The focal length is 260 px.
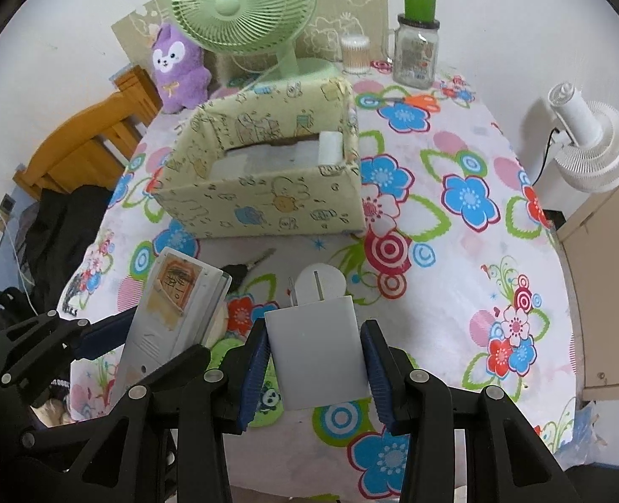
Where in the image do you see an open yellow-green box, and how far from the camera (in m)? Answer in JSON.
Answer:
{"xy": [272, 200], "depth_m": 0.217}

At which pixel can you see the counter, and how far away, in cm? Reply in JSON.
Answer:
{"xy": [465, 267], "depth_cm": 23.7}

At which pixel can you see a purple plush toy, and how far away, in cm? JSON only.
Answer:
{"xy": [176, 71], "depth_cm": 38.0}

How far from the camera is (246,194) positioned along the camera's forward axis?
21.1 cm

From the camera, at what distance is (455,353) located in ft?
0.668

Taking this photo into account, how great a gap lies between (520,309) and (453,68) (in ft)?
1.763

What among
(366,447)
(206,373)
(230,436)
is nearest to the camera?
(206,373)

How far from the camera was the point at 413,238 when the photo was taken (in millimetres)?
260

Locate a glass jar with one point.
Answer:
(415, 55)

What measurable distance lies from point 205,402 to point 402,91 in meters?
0.500

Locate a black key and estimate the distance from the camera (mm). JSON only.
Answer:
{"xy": [244, 267], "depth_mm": 274}

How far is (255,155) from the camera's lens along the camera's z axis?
0.340 m

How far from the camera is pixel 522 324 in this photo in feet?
0.650

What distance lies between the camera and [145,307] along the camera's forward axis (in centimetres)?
12.3

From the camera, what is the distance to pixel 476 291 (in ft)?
0.735

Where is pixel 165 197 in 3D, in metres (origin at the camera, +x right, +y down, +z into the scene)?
(-0.140, -0.053, 0.220)

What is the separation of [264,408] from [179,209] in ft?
0.684

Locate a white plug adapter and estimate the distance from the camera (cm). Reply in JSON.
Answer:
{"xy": [318, 352], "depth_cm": 10.0}

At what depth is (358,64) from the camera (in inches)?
15.99

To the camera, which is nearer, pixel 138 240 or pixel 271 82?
pixel 138 240

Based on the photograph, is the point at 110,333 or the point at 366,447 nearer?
the point at 110,333

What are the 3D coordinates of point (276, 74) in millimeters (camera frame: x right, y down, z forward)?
(-64, -340, 411)

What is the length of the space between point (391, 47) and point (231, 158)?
0.449 m
